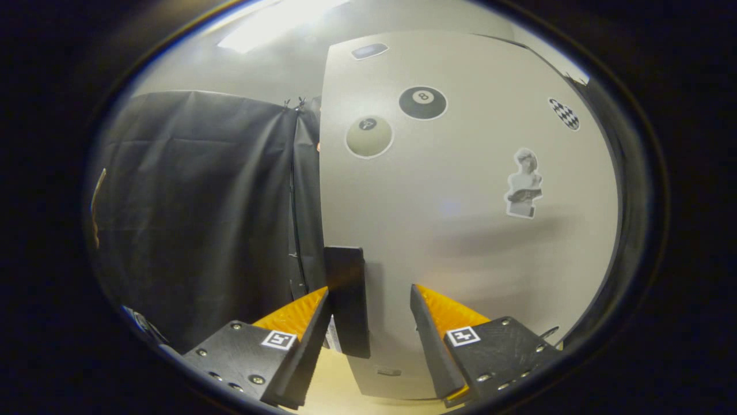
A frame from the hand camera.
does the camera sit more than 2.7 centimeters from the spot at (456, 342)
Answer yes or no.
yes
Estimate the camera's range to the spot at (234, 154). Round it. Answer in a sentence.
The spot at (234, 154) sits about 53 centimeters away.
For the spot at (261, 288) and the spot at (213, 170), which is farther from the camera? Answer in a sentence.
That would be the spot at (261, 288).
In this picture, how far from the camera is the spot at (257, 241)? Round it. Tell me briefly.
60 centimeters, roughly.
Could you work out the distance between the spot at (251, 242) and the spot at (456, 342)? Round it. Answer in a sentence.
I get 70 centimeters.
What's the depth of the spot at (251, 242) in this frame? Round it. Answer in a sentence.
It's 58 centimeters away.
